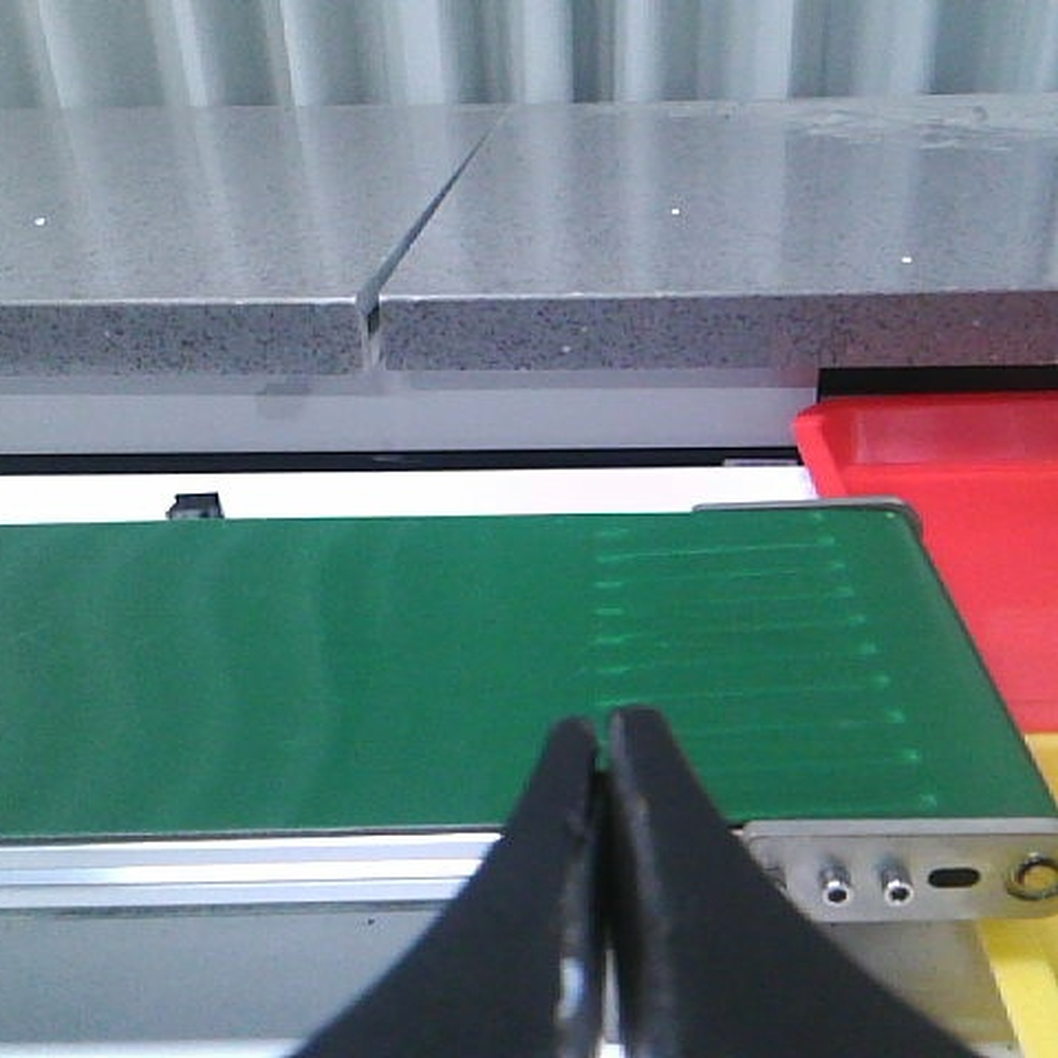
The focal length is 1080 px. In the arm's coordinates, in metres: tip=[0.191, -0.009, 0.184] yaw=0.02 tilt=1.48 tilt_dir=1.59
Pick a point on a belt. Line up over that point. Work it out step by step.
Belt: pixel (406, 664)
Going straight down, the gripper lands: below the picture
Error right in the picture ≈ -0.059 m
Error up in the picture ≈ 0.166 m
Picture right, in the arm's axes = (cos(yaw), sin(yaw)) = (cos(0.02), sin(0.02)) = (1.000, 0.020)
Picture up, in the arm's axes = (-sin(yaw), cos(yaw)) = (-0.020, 1.000)
Move = error right × picture right + error up × picture up = -0.059 × (1.000, 0.020) + 0.166 × (-0.020, 1.000) = (-0.062, 0.165) m
New position = tip + move = (0.191, -0.009) + (-0.062, 0.165) = (0.129, 0.156) m
Distance to move = √((-0.062)² + 0.165²) = 0.176 m
Lined up before the move (within 0.02 m)? 0.176 ≥ 0.02, so no
